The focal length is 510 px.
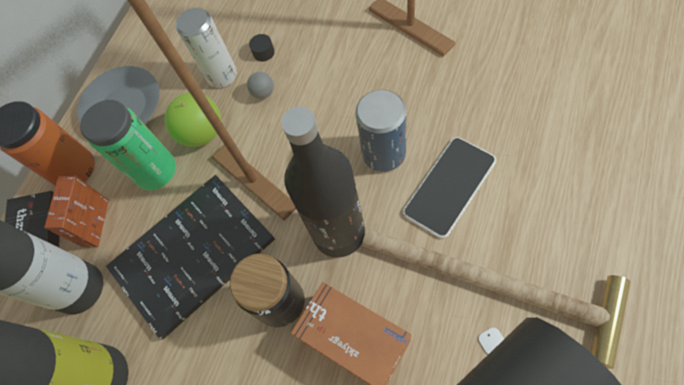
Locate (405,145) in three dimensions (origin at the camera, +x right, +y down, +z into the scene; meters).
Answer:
(0.089, -0.066, 0.723)

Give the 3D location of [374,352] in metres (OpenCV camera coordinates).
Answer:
(0.038, 0.187, 0.596)

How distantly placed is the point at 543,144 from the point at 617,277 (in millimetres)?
214

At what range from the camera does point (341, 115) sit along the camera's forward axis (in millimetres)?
804

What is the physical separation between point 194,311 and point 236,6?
543mm

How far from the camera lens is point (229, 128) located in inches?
32.21

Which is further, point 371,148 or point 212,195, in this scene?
point 212,195

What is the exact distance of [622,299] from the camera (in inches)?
24.54

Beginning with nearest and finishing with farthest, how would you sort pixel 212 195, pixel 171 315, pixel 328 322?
pixel 328 322 < pixel 171 315 < pixel 212 195

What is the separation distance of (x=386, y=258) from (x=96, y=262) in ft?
1.393

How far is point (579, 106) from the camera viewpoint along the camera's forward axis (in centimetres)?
76.3

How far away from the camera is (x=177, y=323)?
692 millimetres

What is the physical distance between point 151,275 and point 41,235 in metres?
0.181

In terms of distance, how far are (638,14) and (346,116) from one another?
1.620ft

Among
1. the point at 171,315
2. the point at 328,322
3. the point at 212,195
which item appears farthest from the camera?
the point at 212,195

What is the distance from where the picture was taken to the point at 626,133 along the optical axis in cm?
73.7

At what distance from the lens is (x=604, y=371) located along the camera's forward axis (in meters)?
0.194

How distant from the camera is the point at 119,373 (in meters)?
0.660

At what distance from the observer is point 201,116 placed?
752mm

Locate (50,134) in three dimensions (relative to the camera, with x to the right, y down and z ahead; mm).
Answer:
(-404, -81, 711)

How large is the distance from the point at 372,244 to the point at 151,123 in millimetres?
425

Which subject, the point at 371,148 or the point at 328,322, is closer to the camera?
the point at 328,322
